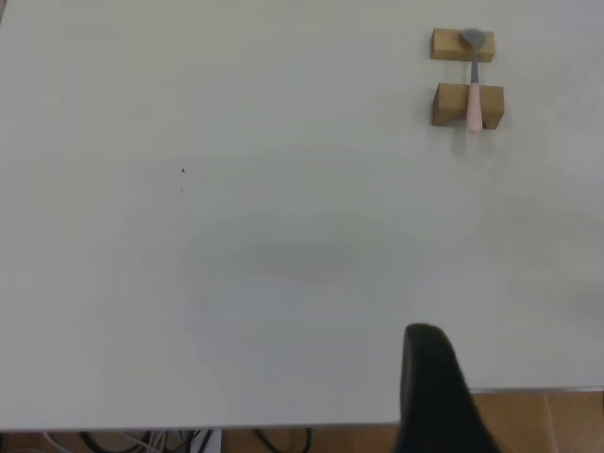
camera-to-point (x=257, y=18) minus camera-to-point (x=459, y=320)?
around 5.8 inches
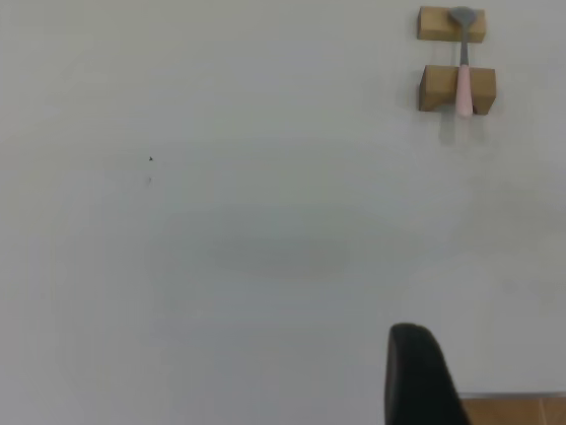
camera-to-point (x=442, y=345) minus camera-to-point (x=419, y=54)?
around -5.0 inches
